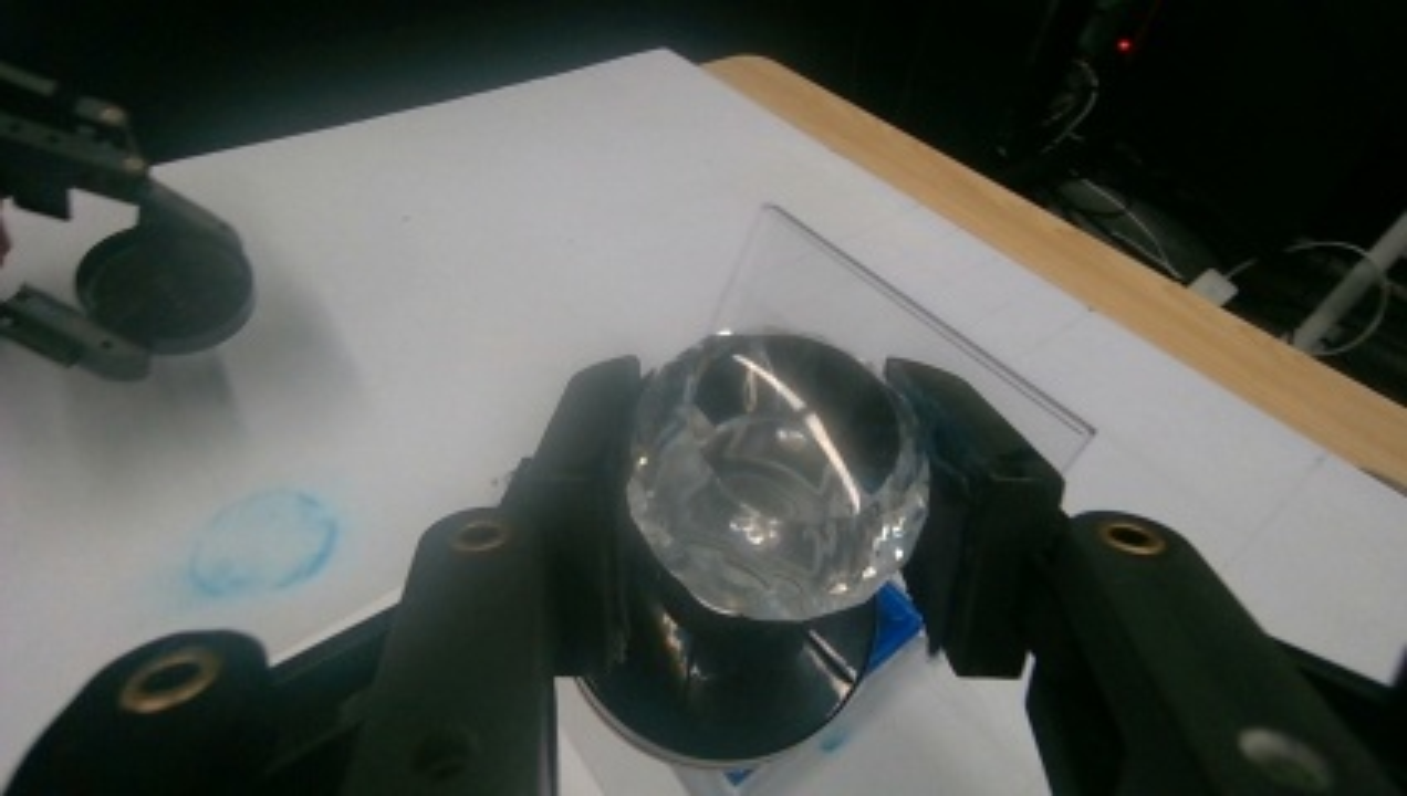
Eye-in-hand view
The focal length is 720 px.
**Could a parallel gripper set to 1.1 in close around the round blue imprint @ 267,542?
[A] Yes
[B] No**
B

